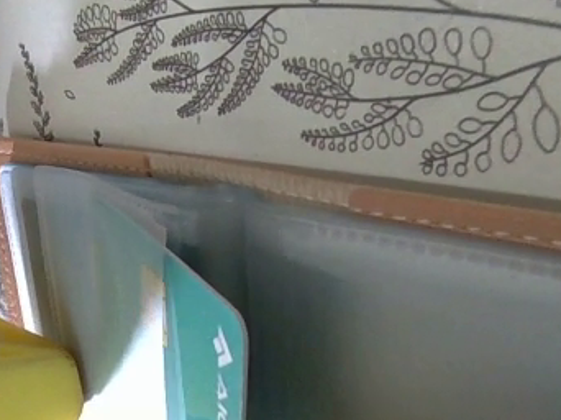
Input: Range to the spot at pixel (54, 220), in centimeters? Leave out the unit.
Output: 13.2
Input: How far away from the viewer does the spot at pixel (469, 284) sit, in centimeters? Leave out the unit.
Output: 7.8
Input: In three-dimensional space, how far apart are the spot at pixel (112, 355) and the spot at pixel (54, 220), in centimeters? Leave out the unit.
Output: 3.1
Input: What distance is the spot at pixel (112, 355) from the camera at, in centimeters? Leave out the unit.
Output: 12.4
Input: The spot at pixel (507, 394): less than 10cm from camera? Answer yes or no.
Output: yes
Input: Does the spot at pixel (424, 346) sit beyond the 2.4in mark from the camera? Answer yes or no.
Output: yes
